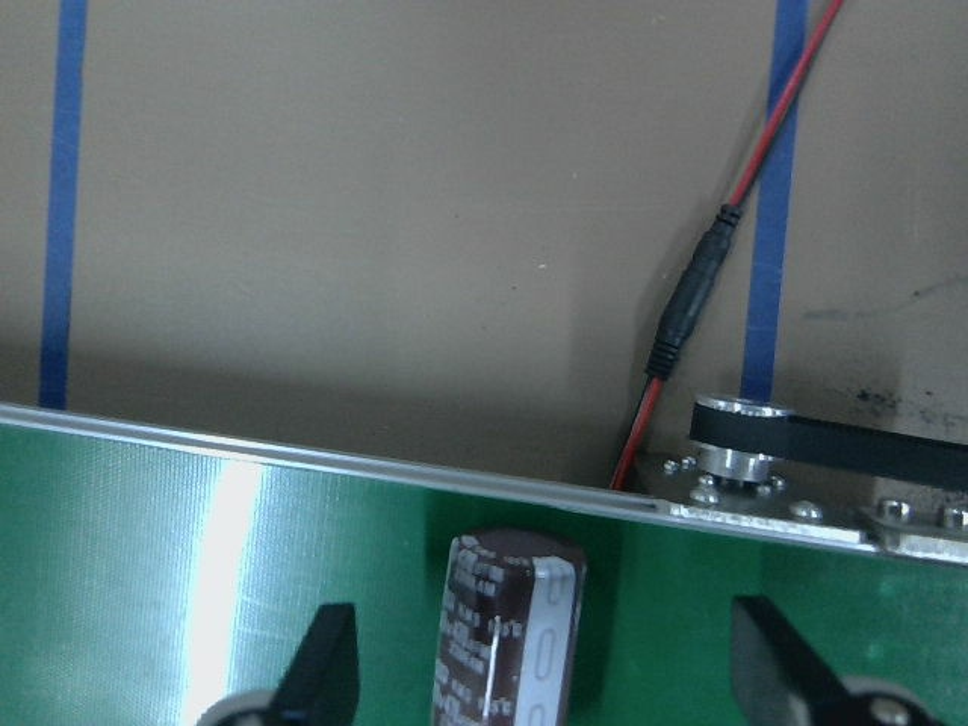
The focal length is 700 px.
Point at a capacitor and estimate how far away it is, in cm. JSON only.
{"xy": [507, 626], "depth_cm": 15.3}
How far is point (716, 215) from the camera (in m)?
0.224
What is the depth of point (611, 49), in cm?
22.9
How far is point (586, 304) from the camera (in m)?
0.233
